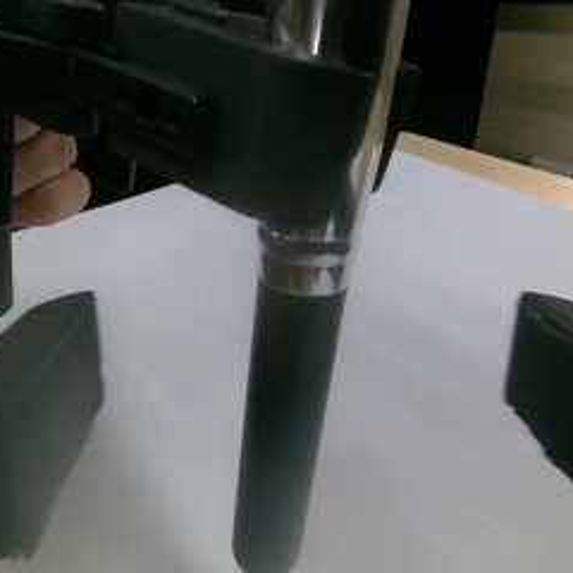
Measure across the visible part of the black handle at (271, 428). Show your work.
Real span ≈ 1.2 cm
Edges: (245, 426), (318, 434)
Span in pixels = sqrt((318 - 245)^2 + (434 - 426)^2) = 73 px
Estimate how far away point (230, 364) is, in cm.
28.9
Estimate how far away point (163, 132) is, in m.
0.065
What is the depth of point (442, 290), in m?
0.324
